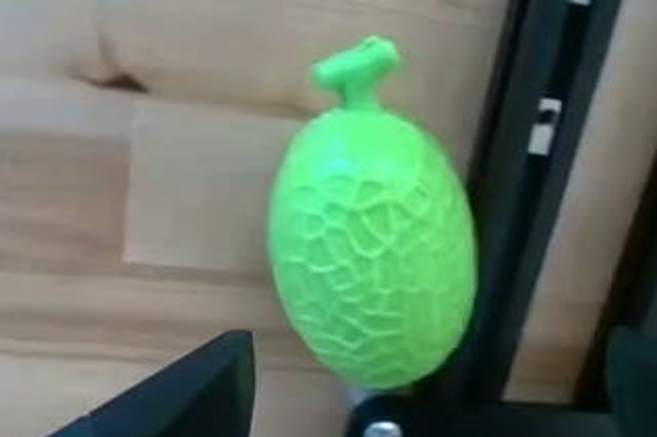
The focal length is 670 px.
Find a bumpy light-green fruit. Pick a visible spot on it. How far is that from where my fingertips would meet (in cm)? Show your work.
Where the fingertips would meet: pixel (435, 358), depth ≈ 10.9 cm
Bumpy light-green fruit: pixel (369, 232), depth ≈ 13.9 cm
Forward = object depth − fingertip depth = 13.9 − 10.9 = 3.0 cm
Right of the fingertips ≈ -1.1 cm
Down from the fingertips ≈ -2.1 cm
Distance = √(forward² + right² + down²) = √(3.0² + (-1.1)² + (-2.1)²) = 3.8 cm
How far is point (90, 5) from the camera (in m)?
0.158
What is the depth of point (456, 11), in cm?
16.9
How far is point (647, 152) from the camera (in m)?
0.194
